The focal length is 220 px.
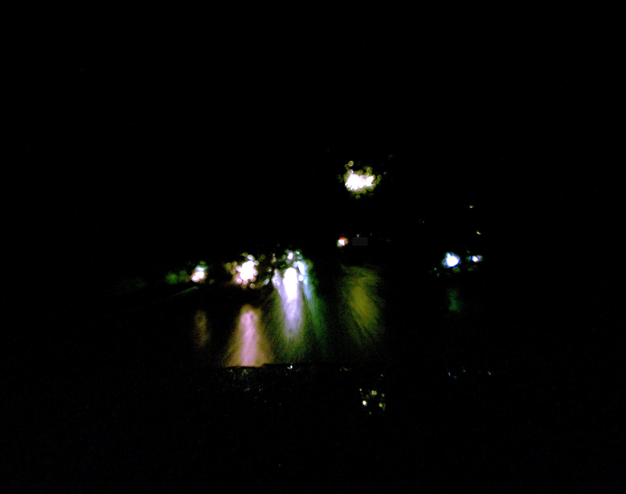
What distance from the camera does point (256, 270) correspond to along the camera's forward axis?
7682 millimetres

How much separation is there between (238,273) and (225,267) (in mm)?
457

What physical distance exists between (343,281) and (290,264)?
313 inches

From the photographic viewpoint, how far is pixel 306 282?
1003 cm

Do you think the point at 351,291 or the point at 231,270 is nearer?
the point at 231,270

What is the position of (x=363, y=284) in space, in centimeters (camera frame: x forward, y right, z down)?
(916, 207, 152)

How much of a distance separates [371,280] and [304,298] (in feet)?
13.3

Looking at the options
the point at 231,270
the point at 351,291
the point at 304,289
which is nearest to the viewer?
the point at 231,270

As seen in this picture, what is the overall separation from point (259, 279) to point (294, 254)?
30.9ft

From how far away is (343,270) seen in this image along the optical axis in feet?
46.6

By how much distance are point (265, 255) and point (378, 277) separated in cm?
644

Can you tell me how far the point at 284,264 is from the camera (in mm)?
17104

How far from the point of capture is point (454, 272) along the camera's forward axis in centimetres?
870

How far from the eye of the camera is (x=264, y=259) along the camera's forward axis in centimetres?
902

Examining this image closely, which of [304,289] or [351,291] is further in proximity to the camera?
[304,289]

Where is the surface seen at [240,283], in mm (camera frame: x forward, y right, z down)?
(6786, -2194, 1105)

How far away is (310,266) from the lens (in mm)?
17683

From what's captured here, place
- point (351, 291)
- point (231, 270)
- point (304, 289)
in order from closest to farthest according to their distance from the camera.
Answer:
1. point (231, 270)
2. point (351, 291)
3. point (304, 289)

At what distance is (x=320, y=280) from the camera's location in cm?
1052

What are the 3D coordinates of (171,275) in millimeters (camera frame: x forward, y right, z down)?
(8992, -5664, 1147)

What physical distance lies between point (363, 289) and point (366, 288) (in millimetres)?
166

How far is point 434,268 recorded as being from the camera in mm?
8787
